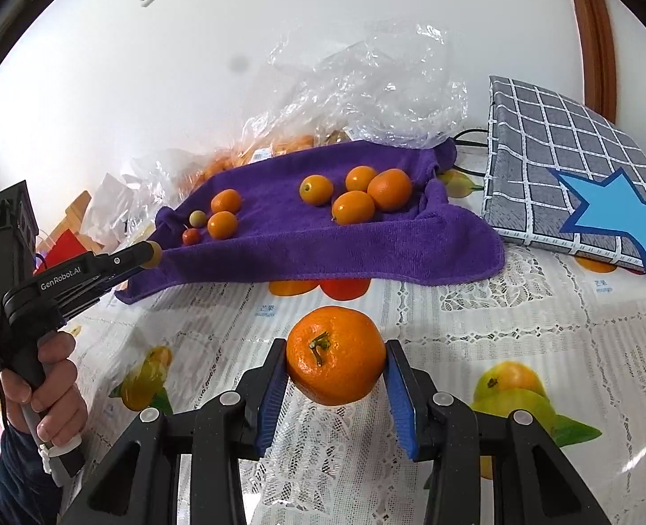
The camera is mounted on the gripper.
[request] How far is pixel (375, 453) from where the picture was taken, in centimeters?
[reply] 10.2 cm.
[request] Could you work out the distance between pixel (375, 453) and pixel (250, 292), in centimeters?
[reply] 15.8 cm.
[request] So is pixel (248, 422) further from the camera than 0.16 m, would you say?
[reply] No.
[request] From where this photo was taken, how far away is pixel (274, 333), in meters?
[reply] 0.180 m.
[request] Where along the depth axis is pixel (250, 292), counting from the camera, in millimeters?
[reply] 221 mm.
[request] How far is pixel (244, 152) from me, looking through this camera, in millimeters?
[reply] 488 mm.
